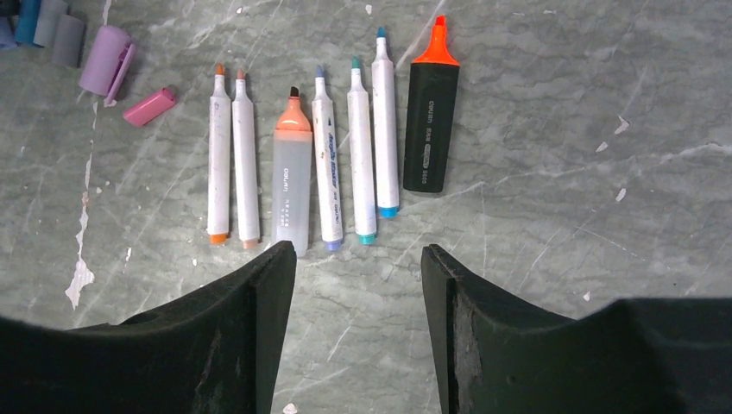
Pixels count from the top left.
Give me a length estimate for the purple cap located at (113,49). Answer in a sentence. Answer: End to end, the purple cap located at (113,49) spans about 0.04 m.
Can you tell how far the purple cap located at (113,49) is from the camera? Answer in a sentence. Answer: Judging by eye, the purple cap located at (113,49) is 0.22 m from the camera.
